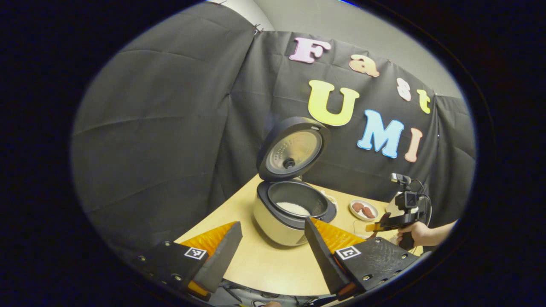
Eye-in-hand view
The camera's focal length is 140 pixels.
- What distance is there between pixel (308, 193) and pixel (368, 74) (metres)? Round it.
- About 1.04 metres
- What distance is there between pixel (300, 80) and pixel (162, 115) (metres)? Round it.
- About 0.89 metres
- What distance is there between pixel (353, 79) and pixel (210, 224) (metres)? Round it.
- About 1.23 metres
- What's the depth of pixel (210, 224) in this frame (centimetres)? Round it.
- About 40 centimetres
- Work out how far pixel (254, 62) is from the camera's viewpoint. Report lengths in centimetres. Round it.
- About 77 centimetres
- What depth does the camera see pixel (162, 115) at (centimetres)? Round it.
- About 47 centimetres
